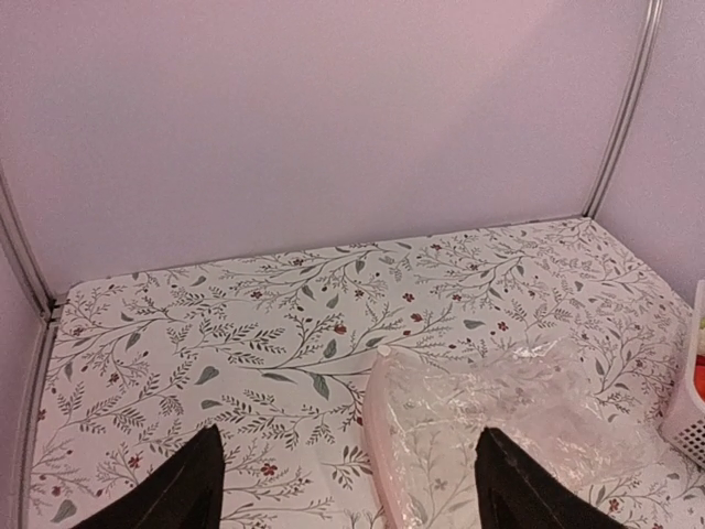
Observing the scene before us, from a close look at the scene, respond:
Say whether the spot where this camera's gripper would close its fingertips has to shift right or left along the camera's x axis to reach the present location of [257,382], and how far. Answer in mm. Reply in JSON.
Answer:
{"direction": "left", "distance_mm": 102}

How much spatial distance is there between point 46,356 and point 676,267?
46.43 inches

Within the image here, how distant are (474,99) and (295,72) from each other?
291 mm

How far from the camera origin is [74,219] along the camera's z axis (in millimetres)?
425

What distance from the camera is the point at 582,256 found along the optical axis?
660 millimetres

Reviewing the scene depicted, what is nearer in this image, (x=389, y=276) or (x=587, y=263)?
(x=389, y=276)

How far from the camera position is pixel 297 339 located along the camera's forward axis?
448 mm

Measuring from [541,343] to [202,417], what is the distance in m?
0.442

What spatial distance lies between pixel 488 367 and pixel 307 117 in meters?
0.399

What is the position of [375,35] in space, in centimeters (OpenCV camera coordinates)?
(3.4, -29.4, 43.4)

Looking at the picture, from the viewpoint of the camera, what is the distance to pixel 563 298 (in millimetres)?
550

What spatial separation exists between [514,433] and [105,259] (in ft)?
1.945

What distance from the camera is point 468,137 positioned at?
0.585 m

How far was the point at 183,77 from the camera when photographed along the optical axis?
38.4 cm

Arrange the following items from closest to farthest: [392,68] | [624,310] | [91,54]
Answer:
[91,54]
[392,68]
[624,310]

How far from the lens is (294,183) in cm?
53.0

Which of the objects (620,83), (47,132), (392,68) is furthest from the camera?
(620,83)

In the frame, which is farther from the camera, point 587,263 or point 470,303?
point 587,263

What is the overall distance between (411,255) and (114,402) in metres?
0.479

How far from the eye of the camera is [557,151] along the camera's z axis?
68.4cm

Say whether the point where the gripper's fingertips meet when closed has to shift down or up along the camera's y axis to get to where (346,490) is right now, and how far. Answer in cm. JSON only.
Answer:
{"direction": "down", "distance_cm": 16.3}

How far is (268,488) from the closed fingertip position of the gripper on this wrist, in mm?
271

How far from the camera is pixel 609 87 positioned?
62.6cm

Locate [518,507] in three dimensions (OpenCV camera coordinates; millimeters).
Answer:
(40, 58, 69)

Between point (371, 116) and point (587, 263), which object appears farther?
point (587, 263)

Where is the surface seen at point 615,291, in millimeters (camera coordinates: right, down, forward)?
(496, 59, 579)

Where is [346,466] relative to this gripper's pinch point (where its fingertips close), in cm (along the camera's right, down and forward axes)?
(-0.3, 14.8, 23.2)
